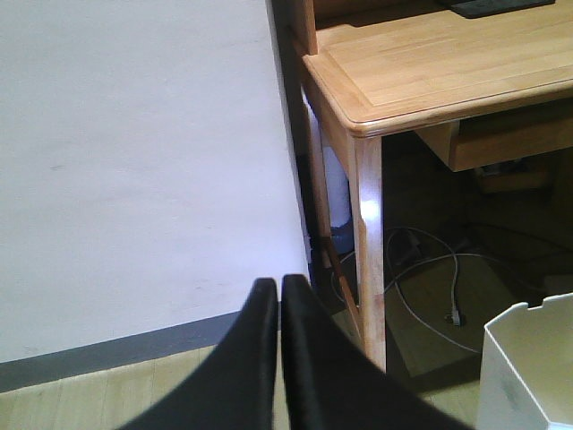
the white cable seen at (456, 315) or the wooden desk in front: wooden desk
